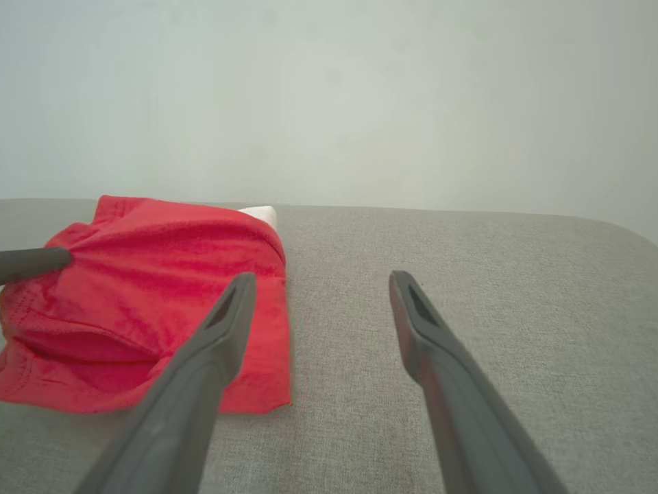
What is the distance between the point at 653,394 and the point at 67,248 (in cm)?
37.3

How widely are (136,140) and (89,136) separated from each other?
9.8 cm

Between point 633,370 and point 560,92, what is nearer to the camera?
point 633,370

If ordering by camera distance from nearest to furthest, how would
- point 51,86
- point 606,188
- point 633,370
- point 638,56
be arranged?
point 633,370
point 638,56
point 606,188
point 51,86

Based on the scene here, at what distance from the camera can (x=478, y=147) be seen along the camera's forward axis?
54.8 centimetres

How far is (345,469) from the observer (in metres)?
0.164

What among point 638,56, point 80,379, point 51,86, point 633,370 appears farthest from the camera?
point 51,86

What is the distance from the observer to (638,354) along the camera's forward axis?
0.220 m

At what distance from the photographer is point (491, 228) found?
392mm

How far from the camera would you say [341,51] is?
0.523m

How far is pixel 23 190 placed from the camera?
72.8cm

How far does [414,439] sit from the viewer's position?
175mm

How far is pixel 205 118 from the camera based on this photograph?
1.963ft

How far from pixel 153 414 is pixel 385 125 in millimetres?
560

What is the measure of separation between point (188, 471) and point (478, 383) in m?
0.061

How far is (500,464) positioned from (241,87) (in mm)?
618

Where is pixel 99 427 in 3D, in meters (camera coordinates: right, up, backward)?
(-0.135, -0.105, -0.186)

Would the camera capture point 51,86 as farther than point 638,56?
Yes

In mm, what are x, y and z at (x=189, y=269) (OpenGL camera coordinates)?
(-95, -15, -229)

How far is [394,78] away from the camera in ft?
1.730

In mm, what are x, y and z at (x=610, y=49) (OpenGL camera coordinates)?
(393, 276, -465)

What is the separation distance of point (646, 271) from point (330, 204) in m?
0.456

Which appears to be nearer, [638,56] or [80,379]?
[80,379]
